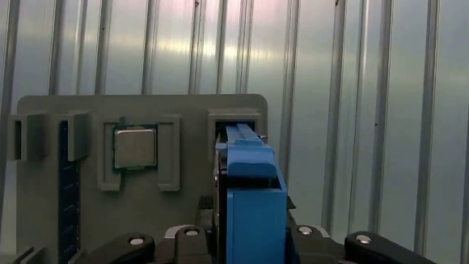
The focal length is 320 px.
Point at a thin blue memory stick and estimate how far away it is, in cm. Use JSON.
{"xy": [65, 195], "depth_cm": 24.4}
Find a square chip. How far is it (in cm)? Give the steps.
Location: (135, 148)
Opposite edges: (135, 126), (135, 169)
Span in pixels = 169 - 126 = 43 px
Real span: about 3.4 cm
Distance = focal length * real span / span in pixels = 320 * 3.4 / 43 = 25.3 cm
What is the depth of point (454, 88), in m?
0.27
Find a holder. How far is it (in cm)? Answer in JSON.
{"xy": [143, 110], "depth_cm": 25.8}
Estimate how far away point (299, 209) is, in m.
0.27
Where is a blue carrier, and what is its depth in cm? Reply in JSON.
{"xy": [251, 204], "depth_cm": 11.3}
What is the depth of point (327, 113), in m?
0.27
